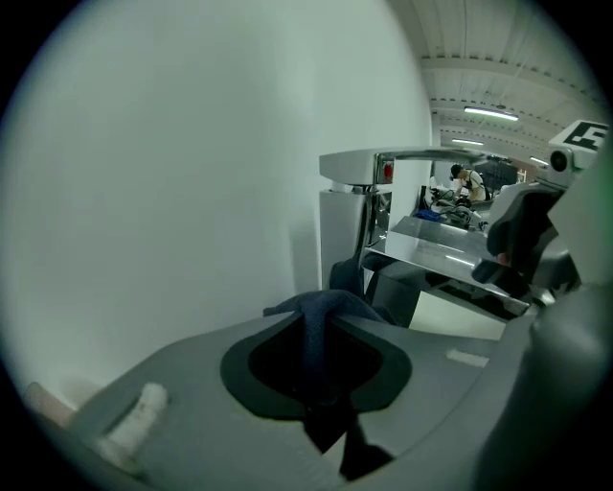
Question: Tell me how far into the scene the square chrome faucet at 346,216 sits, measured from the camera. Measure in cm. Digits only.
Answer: 9.8

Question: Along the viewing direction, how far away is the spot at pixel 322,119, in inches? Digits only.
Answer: 5.3

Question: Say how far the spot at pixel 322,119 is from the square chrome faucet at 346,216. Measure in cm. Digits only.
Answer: 12.8

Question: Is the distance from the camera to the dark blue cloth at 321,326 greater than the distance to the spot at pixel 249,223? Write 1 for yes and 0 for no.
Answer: 0

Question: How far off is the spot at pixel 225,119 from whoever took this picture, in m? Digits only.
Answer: 0.073

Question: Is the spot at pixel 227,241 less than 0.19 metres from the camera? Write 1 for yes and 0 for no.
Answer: 1

